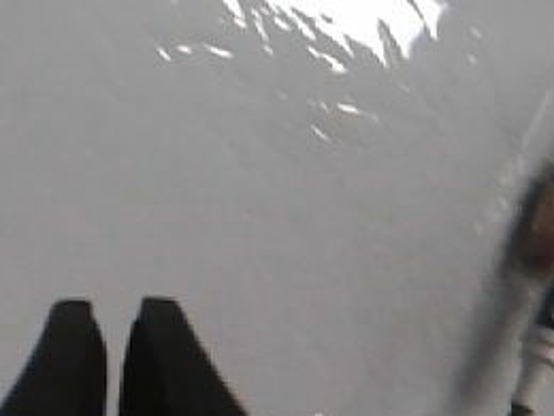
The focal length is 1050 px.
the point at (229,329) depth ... 0.307m.
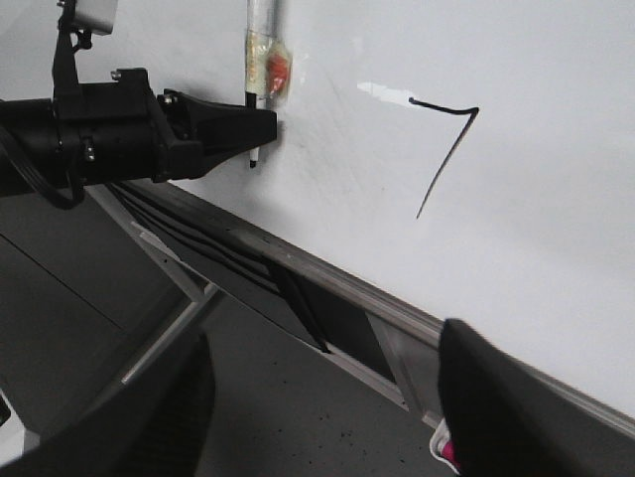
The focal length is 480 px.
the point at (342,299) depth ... 0.358m.
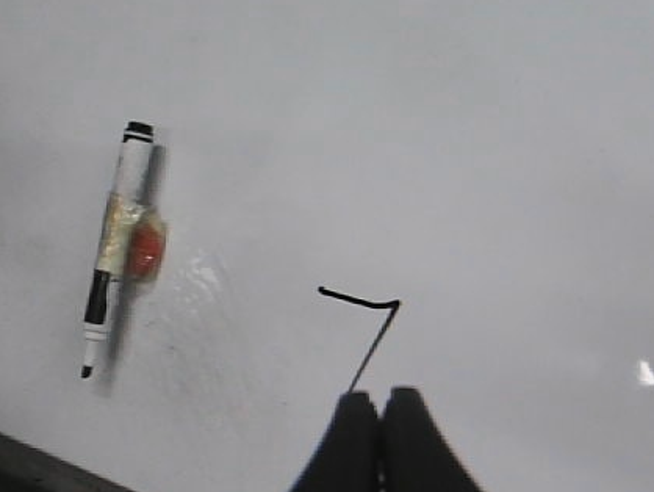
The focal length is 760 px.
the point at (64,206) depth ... 0.460m.
